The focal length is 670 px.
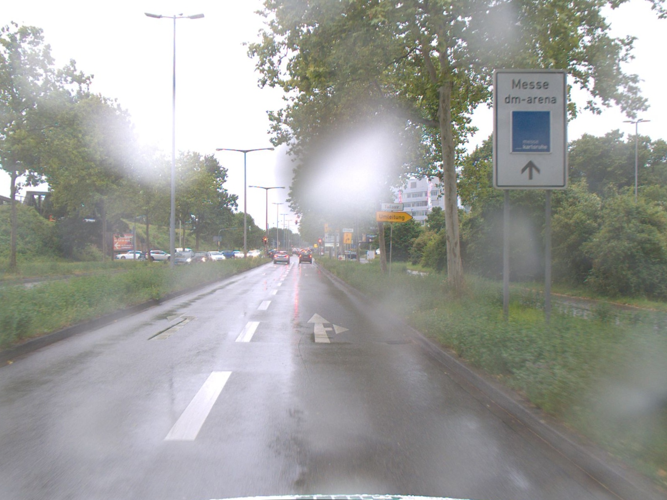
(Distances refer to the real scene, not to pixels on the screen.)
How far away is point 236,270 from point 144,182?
30.2 ft

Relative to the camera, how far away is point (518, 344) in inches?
296

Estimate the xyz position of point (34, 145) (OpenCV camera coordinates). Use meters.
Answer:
(-13.19, -4.40, 29.36)

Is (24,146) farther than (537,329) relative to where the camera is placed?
Yes

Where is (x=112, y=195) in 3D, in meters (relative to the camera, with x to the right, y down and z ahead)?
(-14.47, -3.43, 43.68)

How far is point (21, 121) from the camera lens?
29.5 m

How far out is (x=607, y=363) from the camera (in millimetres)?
5832

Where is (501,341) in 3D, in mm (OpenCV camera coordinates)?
(1954, 1010, 7915)

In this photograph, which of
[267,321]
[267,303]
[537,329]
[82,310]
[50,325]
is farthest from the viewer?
[267,303]

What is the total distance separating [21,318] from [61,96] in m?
22.5

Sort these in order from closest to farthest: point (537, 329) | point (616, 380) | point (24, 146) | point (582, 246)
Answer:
1. point (616, 380)
2. point (537, 329)
3. point (582, 246)
4. point (24, 146)

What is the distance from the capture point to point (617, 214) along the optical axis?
77.1 feet

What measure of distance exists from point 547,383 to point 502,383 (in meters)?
1.35

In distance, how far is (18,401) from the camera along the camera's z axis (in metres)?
9.21

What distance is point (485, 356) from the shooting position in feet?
27.0

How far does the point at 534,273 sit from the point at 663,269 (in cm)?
1144

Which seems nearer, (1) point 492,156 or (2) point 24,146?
(1) point 492,156

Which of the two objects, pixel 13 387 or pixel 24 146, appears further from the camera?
pixel 24 146

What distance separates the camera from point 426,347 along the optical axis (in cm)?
1109

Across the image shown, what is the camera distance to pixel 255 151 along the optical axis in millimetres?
60568

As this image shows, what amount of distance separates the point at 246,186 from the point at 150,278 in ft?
135

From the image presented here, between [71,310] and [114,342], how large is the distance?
1.60 meters

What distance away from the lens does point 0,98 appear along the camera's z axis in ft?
110
